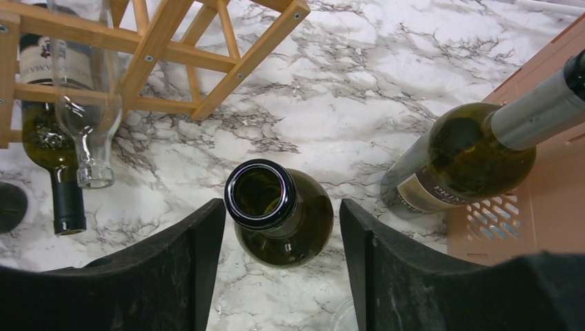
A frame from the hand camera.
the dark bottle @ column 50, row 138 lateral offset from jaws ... 270 millimeters left
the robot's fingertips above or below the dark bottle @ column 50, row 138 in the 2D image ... below
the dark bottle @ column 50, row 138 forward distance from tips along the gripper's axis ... 159 millimeters
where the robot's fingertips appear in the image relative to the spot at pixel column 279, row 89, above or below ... below
